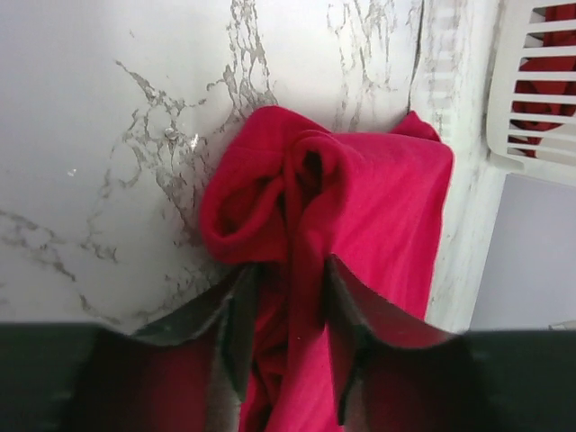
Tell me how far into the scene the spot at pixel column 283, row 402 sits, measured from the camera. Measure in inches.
about 5.2 inches
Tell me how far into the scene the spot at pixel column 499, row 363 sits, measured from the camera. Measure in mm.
about 32 millimeters
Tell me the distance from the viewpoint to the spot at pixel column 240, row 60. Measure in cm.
about 12.3 centimeters
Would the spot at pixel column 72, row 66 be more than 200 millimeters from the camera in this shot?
no
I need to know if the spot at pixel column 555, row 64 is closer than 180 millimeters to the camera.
no
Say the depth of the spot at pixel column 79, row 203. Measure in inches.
about 3.7 inches
